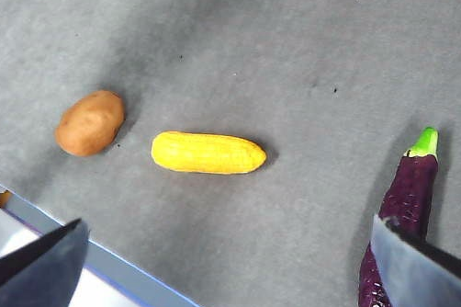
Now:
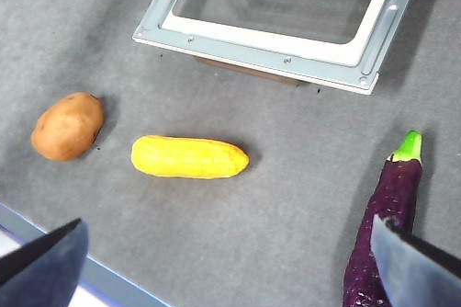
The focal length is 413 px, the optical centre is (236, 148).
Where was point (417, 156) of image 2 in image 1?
[433, 152]
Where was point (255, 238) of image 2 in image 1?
[271, 232]
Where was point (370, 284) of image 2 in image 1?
hidden
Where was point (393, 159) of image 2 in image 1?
[409, 155]
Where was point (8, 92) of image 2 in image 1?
[31, 91]
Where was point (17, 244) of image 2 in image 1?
[37, 237]
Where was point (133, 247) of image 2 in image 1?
[151, 240]
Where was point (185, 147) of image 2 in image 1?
[204, 143]
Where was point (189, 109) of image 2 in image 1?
[208, 108]
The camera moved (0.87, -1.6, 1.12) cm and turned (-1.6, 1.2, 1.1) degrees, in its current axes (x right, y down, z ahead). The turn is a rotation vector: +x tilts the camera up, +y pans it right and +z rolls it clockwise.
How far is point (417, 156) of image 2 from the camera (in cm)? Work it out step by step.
In image 1: (433, 152)
Lens distortion: small
Corrected for the turn = (433, 152) rotated by (1.6, -1.2, -1.1) degrees = (422, 137)
Disparity in y = 137 - 156 = -19 px
Pixels from centre = 137 - 148 = -11 px
Depth = (focal length × move down - pixels from centre × move ahead) / disparity = (413 × (-1.6) - (-11) × 1.12) / (-19) = (-660.8 - (-12.32)) / (-19) = -648.48 / (-19) = 34.1 cm
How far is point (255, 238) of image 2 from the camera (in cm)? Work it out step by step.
In image 1: (271, 232)
Lens distortion: small
Corrected for the turn = (271, 232) rotated by (1.6, -1.2, -1.1) degrees = (264, 219)
Disparity in y = 219 - 238 = -19 px
Pixels from centre = 219 - 148 = 71 px
Depth = (focal length × move down - pixels from centre × move ahead) / disparity = (413 × (-1.6) - 71 × 1.12) / (-19) = (-660.8 - 79.52) / (-19) = -740.32 / (-19) = 39.0 cm
